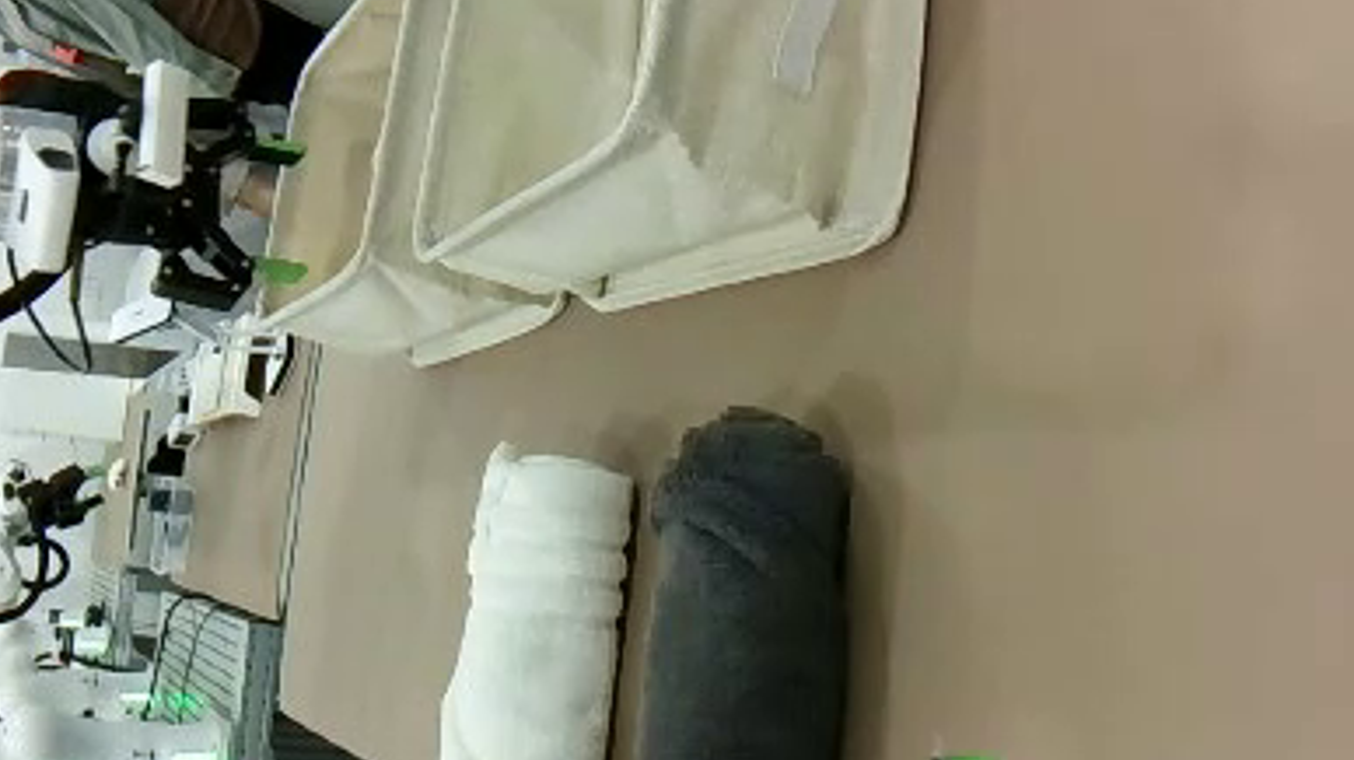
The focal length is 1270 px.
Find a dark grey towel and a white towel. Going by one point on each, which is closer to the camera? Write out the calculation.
Dark grey towel: pixel (746, 513), depth: about 48.2 cm
White towel: pixel (537, 660), depth: about 62.5 cm
Depths: 48.2 < 62.5
Answer: dark grey towel
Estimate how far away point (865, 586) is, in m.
0.501
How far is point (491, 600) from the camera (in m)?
0.642
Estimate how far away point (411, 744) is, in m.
0.918
